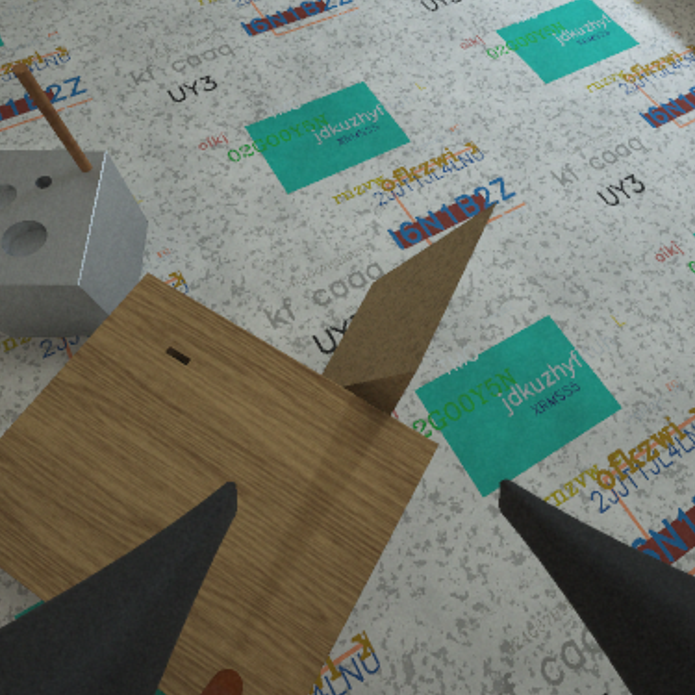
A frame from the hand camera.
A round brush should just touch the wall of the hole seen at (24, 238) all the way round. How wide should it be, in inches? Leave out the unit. 1.1
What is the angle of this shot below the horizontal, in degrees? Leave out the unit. 68
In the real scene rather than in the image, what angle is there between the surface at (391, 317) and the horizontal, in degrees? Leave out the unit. 66
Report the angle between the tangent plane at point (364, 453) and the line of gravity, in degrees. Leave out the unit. 90
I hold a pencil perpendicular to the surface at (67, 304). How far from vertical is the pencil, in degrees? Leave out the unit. 90
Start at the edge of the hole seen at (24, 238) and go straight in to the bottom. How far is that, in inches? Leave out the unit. 0.4
